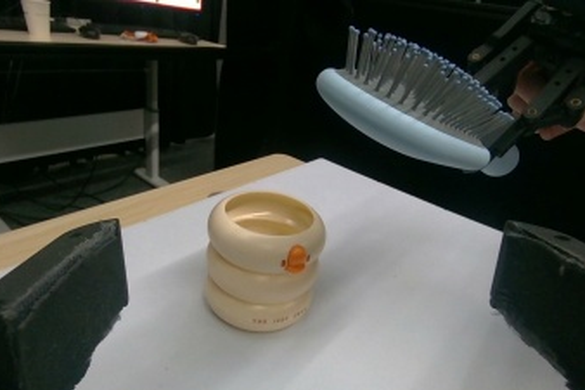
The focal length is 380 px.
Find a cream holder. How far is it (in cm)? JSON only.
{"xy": [279, 285], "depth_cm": 30.6}
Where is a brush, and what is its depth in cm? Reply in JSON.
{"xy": [404, 94], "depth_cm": 16.1}
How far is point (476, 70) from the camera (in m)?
0.258
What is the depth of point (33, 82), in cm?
154.3
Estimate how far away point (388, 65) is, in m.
0.167
